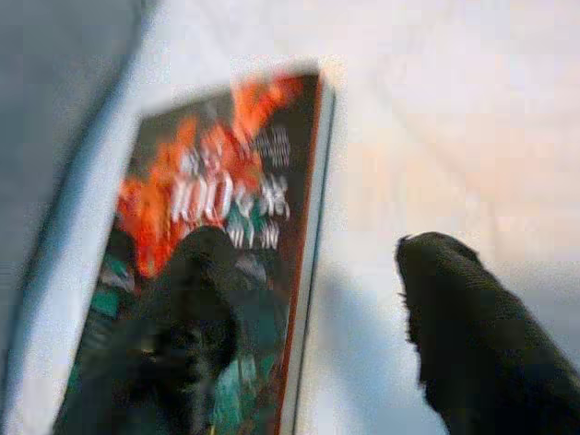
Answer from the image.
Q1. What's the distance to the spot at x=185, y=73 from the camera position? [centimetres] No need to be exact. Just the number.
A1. 27

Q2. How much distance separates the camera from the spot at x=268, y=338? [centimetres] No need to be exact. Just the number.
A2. 15

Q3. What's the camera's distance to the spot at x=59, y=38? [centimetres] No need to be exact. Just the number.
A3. 27

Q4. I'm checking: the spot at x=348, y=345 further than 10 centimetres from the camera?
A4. Yes

